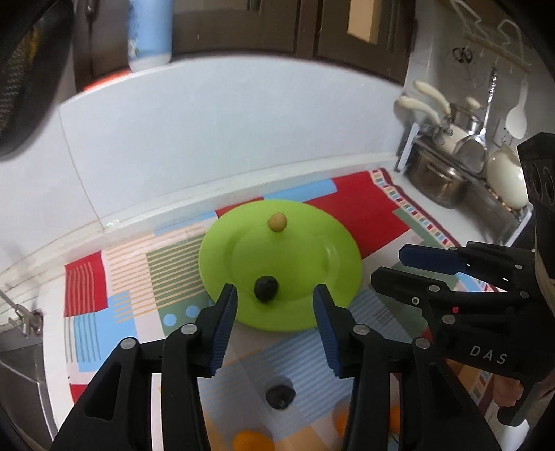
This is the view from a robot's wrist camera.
**Question:** Suppose the dark round fruit at pixel <266, 288> and the green plate at pixel <323, 274> traded containers that were each made to measure. Which would end up not fitting, the green plate at pixel <323, 274> or the dark round fruit at pixel <266, 288>?
**Answer:** the green plate

**Question:** Suppose the dark round fruit at pixel <266, 288> exactly fills one box and the green plate at pixel <323, 274> exactly fills another. Which box holds the green plate at pixel <323, 274>, the bigger box or the smaller box?
**Answer:** the bigger box

